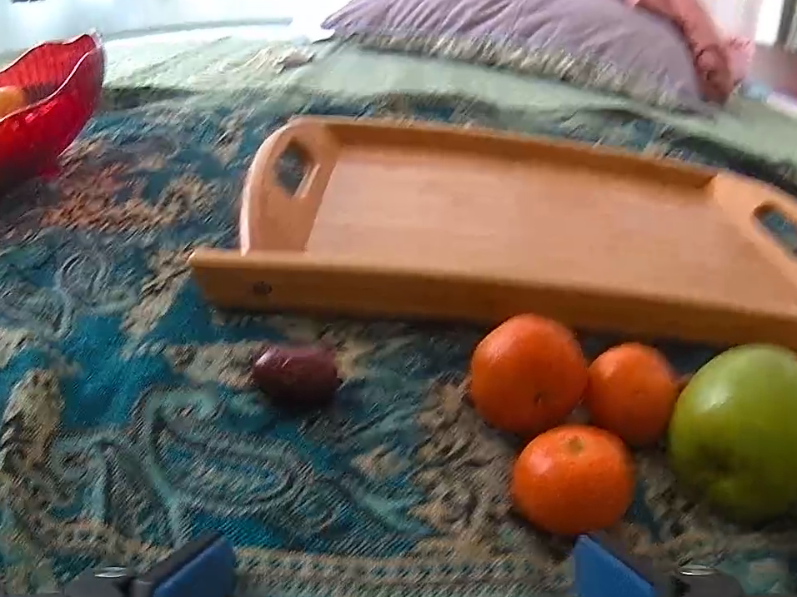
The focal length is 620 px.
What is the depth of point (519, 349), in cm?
20.4
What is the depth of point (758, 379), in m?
0.174
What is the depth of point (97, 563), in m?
0.149
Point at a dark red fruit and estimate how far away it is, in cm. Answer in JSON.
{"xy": [297, 376], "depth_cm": 20.7}
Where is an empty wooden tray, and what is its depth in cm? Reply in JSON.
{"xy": [497, 221], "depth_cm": 34.7}
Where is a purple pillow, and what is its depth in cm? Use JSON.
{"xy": [522, 21], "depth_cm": 88.7}
